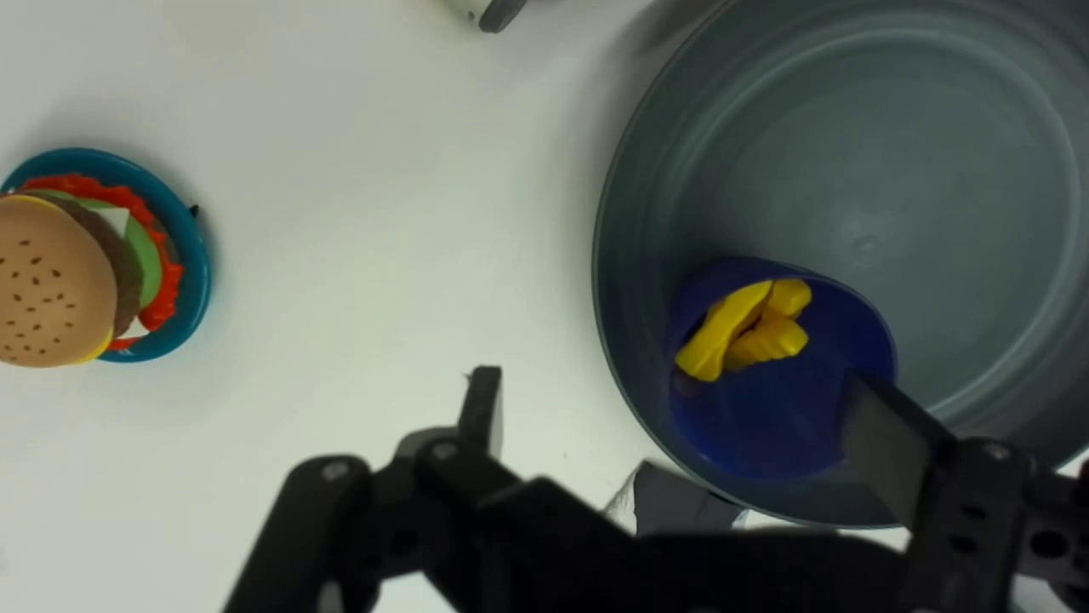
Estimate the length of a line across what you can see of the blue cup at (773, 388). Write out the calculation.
Actual size ≈ 7.8 cm
Endpoints: (756, 479), (798, 267)
Size in the image = √((798 − 756)² + (479 − 267)²) = 216 px
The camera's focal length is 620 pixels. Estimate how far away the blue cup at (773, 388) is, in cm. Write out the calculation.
Depth = focal length × actual size / size in the image = 620 × 7.8 / 216 = 22.4 cm
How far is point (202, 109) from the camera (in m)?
0.269
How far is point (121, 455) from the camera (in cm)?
32.0
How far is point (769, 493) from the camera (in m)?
0.285
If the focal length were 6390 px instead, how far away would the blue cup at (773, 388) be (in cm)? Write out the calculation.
Depth = focal length × actual size / size in the image = 6390 × 7.8 / 216 = 230.8 cm
